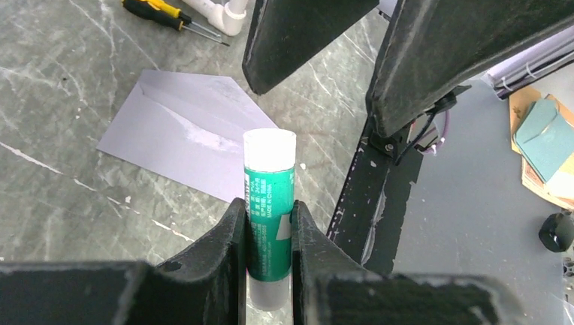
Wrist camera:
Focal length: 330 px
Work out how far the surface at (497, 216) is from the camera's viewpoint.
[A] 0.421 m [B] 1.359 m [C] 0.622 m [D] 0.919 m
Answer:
C
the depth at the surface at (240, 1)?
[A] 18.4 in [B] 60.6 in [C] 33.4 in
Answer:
A
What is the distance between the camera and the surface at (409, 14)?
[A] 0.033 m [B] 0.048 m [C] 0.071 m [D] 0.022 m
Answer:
C
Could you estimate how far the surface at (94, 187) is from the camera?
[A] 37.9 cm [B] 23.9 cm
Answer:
A
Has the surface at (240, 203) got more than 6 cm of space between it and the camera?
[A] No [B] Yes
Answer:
B
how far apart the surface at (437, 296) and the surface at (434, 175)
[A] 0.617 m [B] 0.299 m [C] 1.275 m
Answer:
A
